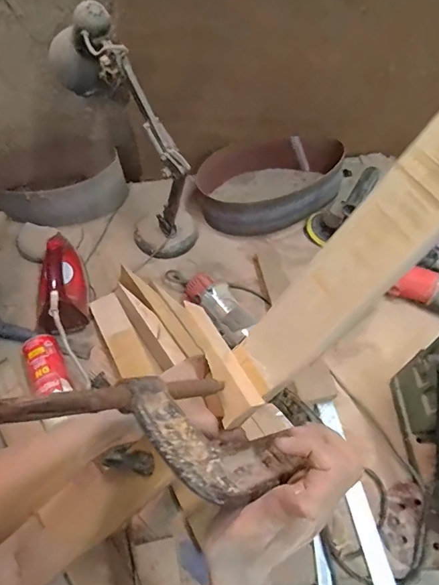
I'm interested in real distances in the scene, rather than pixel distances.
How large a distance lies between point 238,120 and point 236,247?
28.7 centimetres

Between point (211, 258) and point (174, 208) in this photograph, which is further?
point (211, 258)

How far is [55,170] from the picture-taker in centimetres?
101.6

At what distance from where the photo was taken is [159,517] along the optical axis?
2.129 feet

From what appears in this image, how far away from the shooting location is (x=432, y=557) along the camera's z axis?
611 millimetres

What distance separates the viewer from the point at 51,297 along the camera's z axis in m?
0.739

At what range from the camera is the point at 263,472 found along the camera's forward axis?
0.318 m

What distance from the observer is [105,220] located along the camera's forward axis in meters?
1.004

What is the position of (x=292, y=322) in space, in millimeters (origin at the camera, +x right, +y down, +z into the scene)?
(67, 28, 375)

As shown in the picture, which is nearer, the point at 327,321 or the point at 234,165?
the point at 327,321

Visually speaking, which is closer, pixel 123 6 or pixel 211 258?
pixel 123 6

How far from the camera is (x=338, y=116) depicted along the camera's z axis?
0.931 meters

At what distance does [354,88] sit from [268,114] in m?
0.184

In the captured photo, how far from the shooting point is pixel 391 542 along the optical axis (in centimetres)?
63.6

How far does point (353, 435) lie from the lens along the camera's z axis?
72.2cm

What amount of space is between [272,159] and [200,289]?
0.427 m

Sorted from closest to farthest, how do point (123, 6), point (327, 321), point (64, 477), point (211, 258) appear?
point (327, 321), point (64, 477), point (123, 6), point (211, 258)

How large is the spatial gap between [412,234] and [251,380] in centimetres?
20.5

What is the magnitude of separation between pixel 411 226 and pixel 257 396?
209 mm

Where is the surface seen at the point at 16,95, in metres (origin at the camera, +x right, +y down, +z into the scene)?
(-0.456, -0.442, 0.921)

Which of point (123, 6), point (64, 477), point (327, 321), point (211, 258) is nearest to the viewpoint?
point (327, 321)

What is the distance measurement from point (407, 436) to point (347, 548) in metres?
0.204

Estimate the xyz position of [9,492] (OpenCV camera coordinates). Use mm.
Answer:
(-190, 181, 368)
